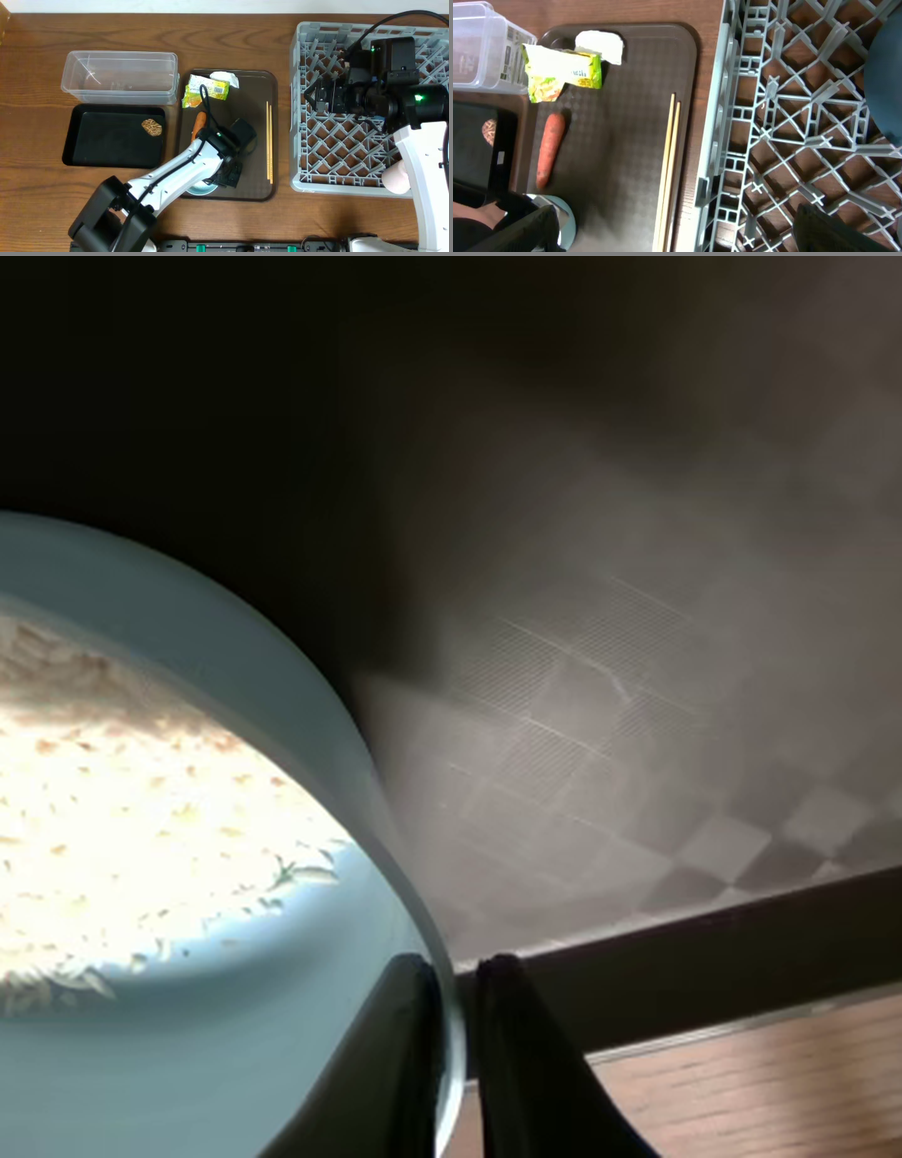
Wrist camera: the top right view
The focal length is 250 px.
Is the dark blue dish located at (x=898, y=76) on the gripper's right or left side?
Should be right.
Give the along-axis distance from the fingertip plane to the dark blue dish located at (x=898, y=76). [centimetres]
About 14.1 cm.
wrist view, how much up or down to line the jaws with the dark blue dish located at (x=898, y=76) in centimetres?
3.0 cm up in the wrist view.
